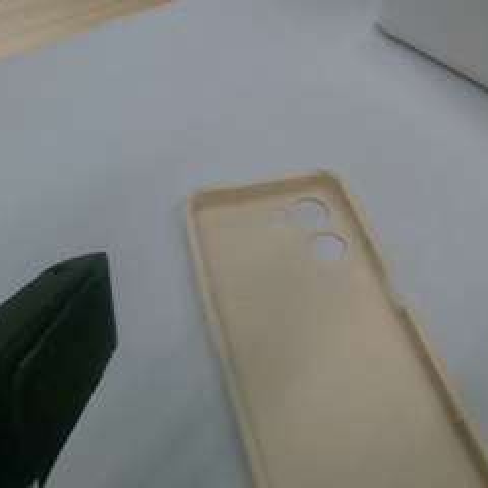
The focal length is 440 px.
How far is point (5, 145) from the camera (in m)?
0.218
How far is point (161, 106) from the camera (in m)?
0.249
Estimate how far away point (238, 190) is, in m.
0.213
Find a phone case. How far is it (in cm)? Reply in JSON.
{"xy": [354, 421], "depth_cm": 16.4}
